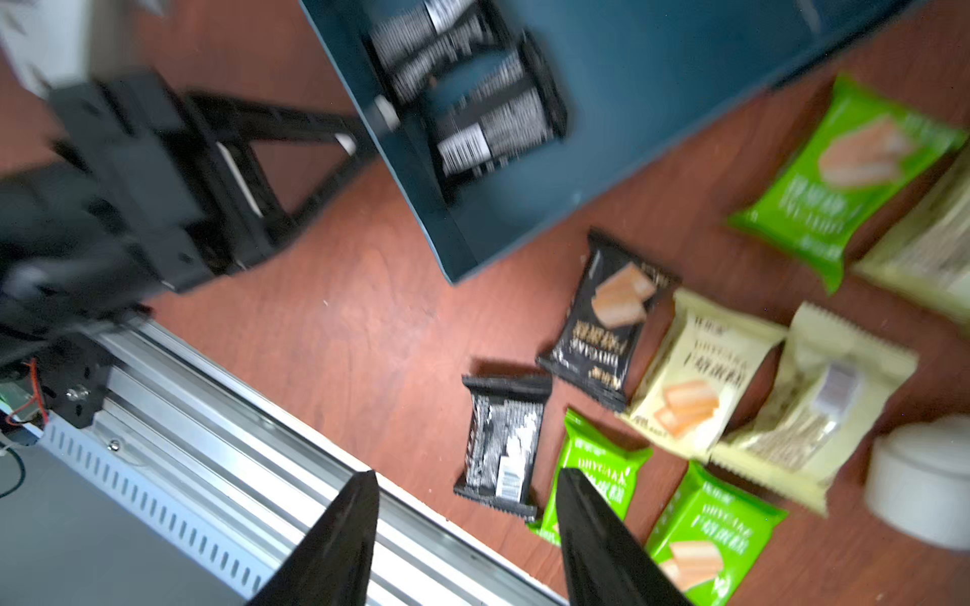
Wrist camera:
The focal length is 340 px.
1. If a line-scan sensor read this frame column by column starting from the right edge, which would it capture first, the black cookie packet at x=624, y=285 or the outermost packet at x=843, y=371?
The outermost packet.
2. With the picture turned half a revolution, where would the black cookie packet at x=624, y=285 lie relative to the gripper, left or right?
Left.
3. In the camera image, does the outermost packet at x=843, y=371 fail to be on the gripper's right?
No.
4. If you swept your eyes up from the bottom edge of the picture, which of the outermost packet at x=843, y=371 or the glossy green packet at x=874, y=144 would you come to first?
The outermost packet.
